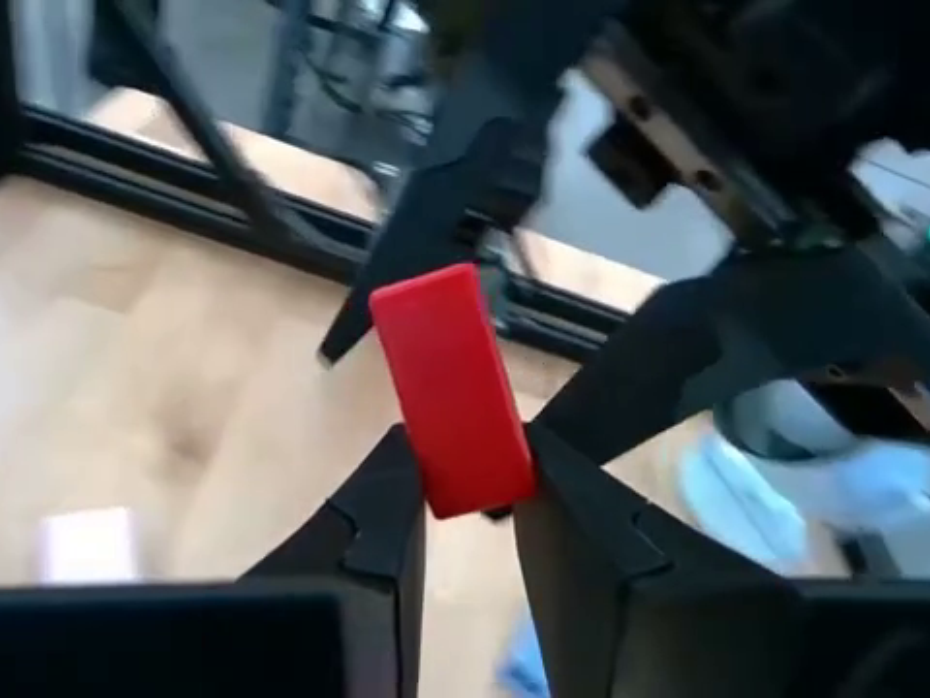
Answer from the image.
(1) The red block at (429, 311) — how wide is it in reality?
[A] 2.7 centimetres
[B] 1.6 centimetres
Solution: B
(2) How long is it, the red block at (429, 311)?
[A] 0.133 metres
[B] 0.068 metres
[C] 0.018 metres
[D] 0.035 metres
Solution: D
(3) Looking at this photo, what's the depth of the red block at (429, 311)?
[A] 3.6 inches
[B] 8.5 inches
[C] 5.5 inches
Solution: A
